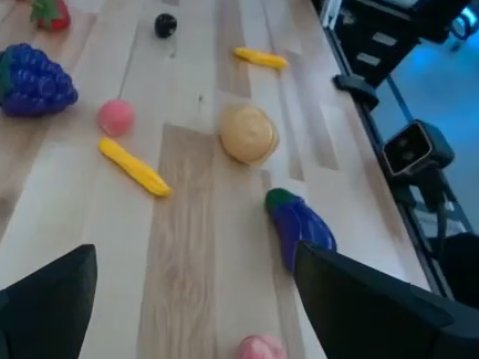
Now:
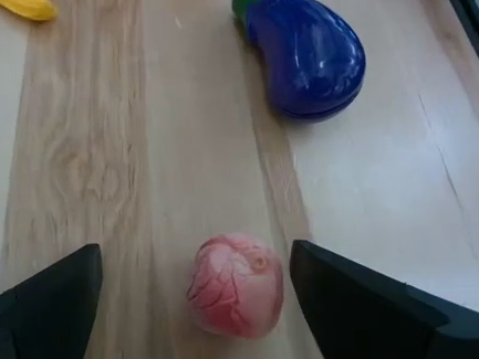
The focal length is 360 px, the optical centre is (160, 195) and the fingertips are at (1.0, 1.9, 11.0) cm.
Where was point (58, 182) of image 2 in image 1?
[168, 289]
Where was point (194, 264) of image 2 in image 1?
[240, 347]
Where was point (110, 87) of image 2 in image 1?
[195, 238]
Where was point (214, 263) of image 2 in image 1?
[253, 348]
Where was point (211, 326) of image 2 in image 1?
out of view
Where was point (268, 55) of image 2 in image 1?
[285, 235]
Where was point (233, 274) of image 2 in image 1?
[263, 356]
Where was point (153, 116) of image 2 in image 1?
[218, 259]
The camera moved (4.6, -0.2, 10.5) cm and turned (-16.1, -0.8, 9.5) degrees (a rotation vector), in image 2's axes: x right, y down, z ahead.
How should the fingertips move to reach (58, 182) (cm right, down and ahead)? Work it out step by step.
Match in image 1: (168, 289)
Lens distortion: small
With the camera's turn undone = (168, 289) rotated by (16.1, 0.8, -9.5) degrees = (179, 183)
Disparity in x = 179 − 58 = 121 px
Pixels from centre = 179 − 160 = 19 px
Depth = (focal length × move right − pixels from centre × move ahead) ÷ disparity = (360 × 4.6 − 19 × 10.5) ÷ 121 = (1656 − 199.5) ÷ 121 = 1456.5 ÷ 121 = 12.0 cm
Right of the camera = (x − centre x) × depth ÷ focal length = (58 − 160) × 12.0 ÷ 360 = -3.4 cm
Down from the camera = (y − centre y) × depth ÷ focal length = (182 − 195) × 12.0 ÷ 360 = -0.4 cm
From the fingertips = (right, down, depth) − fingertips = (-3.4, -0.4, 12.0) − (1.0, 1.9, 11.0) = (-4.4, -2.3, 1.0) cm
Between the fingers? no
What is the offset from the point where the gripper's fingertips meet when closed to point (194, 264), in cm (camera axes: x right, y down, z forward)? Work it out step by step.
Match in image 1: (240, 347)
Lens distortion: small
With the camera's turn undone = (240, 347) rotated by (16.1, 0.8, -9.5) degrees = (254, 224)
Disparity in x = 254 − 194 = 60 px
Pixels from centre = 254 − 160 = 94 px
Depth = (focal length × move right − pixels from centre × move ahead) ÷ disparity = (360 × 4.6 − 94 × 10.5) ÷ 60 = (1656 − 987) ÷ 60 = 669 ÷ 60 = 11.2 cm
Right of the camera = (x − centre x) × depth ÷ focal length = (194 − 160) × 11.2 ÷ 360 = 1.1 cm
Down from the camera = (y − centre y) × depth ÷ focal length = (264 − 195) × 11.2 ÷ 360 = 2.1 cm
From the fingertips = (right, down, depth) − fingertips = (1.1, 2.1, 11.2) − (1.0, 1.9, 11.0) = (0.1, 0.2, 0.2) cm
Between the fingers? yes
